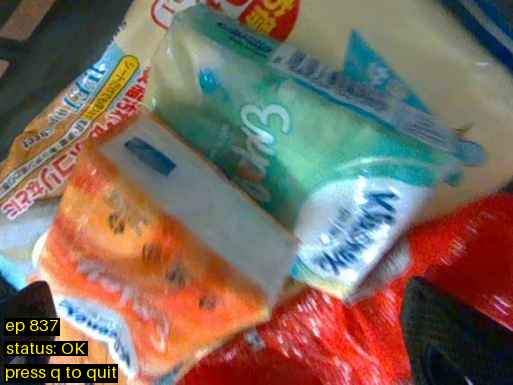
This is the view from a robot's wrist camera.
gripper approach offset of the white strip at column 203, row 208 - 6 mm
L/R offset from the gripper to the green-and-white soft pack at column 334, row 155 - right 24 mm
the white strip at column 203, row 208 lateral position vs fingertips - left 5 mm
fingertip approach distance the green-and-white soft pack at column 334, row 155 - 13 mm
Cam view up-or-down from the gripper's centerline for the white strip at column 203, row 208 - up
